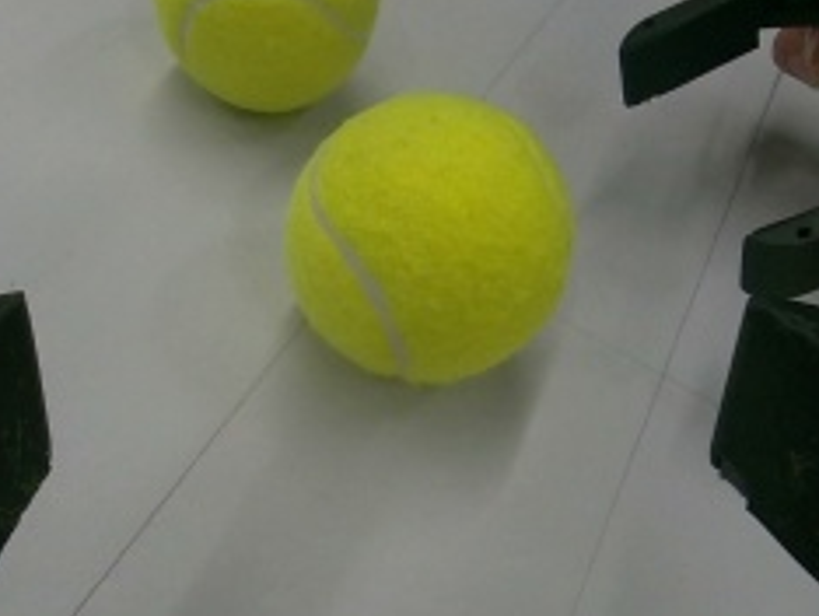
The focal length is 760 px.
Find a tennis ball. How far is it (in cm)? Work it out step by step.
Pixel: (428, 215)
Edge pixels: (299, 303), (559, 173)
Size in pixels = √((559 - 299)² + (303 - 173)²) = 291 px
Actual size ≈ 6.3 cm
Distance = focal length · actual size / size in pixels = 760 · 6.3 / 291 = 16.5 cm
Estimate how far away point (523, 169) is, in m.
0.16
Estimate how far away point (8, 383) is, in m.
0.09
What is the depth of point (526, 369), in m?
0.21
